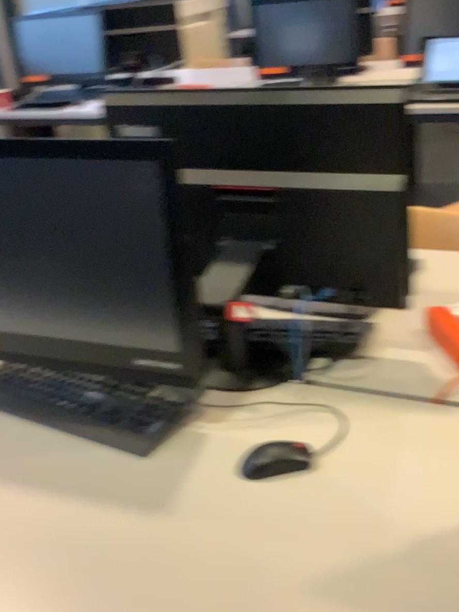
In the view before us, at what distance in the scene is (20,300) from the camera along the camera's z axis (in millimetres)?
1430

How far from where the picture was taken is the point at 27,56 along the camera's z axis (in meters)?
5.05

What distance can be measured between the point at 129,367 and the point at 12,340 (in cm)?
23

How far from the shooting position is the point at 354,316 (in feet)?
5.36

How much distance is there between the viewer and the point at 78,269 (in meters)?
1.38

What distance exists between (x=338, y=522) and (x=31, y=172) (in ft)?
2.41

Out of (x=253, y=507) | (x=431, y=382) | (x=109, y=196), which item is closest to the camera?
(x=253, y=507)

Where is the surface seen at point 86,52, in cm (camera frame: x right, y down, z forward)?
(-85, -151, 510)

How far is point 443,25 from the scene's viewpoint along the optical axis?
157 inches

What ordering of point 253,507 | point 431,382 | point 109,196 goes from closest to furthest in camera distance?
1. point 253,507
2. point 109,196
3. point 431,382

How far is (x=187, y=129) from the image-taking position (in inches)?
59.0

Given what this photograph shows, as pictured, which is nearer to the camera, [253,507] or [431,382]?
[253,507]

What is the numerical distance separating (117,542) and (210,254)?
1.93ft

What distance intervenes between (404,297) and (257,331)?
402mm

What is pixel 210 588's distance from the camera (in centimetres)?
100

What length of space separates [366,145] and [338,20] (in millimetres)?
3278

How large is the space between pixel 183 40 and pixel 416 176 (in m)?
4.00

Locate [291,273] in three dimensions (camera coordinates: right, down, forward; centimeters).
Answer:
(11, -6, 151)

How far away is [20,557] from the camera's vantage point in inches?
43.3

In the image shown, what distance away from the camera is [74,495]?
4.01 feet

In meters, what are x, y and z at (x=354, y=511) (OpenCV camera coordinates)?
(0.17, 0.28, 1.11)
